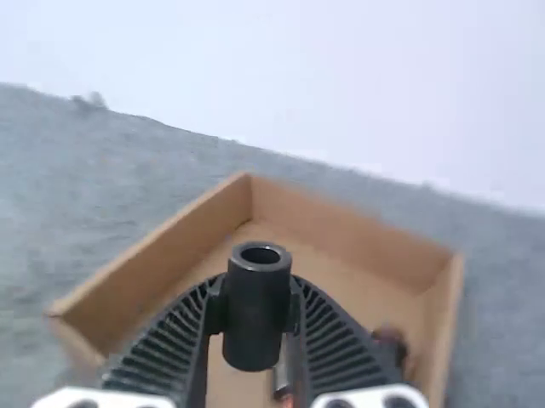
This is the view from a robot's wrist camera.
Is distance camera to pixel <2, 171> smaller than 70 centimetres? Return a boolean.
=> true
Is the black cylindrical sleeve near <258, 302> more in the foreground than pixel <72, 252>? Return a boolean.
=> true
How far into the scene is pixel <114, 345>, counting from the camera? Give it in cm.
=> about 20.2 centimetres
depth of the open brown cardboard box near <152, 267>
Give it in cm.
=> about 21.1 centimetres
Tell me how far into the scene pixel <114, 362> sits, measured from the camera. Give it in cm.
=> about 8.0 centimetres
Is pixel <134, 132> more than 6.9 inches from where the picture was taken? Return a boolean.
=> true
